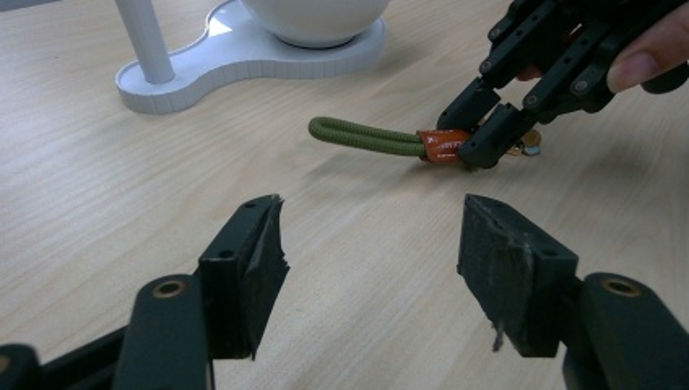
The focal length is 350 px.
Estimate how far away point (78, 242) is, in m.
0.17
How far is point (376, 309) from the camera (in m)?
0.16
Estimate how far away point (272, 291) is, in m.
0.09
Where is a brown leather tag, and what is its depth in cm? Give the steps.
Position in the image: (444, 142)
Edge pixels: (444, 130), (444, 161)
Size in pixels = 161 - 130 = 31 px
True size ≈ 1.9 cm
Distance = focal length × true size / size in pixels = 350 × 1.9 / 31 = 21.5 cm
